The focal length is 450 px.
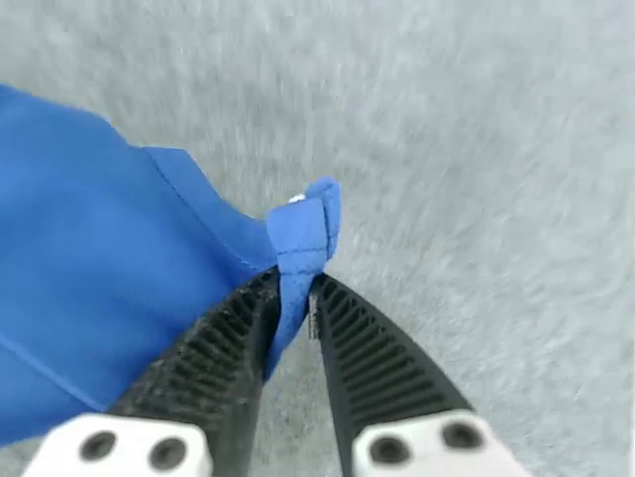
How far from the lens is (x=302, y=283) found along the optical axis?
131 mm

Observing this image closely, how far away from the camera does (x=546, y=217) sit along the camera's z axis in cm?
34.9

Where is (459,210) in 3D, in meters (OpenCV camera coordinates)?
(0.107, -0.016, 0.328)

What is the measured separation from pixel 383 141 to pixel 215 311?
8.97 inches

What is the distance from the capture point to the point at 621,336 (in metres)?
0.37

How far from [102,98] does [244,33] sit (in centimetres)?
9.5

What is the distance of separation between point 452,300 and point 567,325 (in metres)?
0.10

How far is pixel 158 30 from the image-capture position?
271 mm

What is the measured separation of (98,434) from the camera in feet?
0.25

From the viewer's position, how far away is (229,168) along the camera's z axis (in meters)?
0.28

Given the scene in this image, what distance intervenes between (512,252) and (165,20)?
0.940ft

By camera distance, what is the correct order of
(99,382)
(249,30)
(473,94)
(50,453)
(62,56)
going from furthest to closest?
(473,94), (249,30), (62,56), (99,382), (50,453)

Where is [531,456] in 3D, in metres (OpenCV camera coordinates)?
(0.167, 0.171, 0.343)

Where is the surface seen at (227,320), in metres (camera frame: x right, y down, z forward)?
(-0.021, 0.022, 0.111)

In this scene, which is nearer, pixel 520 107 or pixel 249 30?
pixel 249 30

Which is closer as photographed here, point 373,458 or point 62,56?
point 373,458

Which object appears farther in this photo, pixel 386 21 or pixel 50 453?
pixel 386 21

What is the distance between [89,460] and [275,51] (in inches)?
10.54

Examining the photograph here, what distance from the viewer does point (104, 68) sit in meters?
0.26

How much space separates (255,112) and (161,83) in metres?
0.06

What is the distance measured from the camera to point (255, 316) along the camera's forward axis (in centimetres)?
11.3

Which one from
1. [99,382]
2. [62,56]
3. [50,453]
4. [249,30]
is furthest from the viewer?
[249,30]

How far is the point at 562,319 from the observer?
0.35 meters
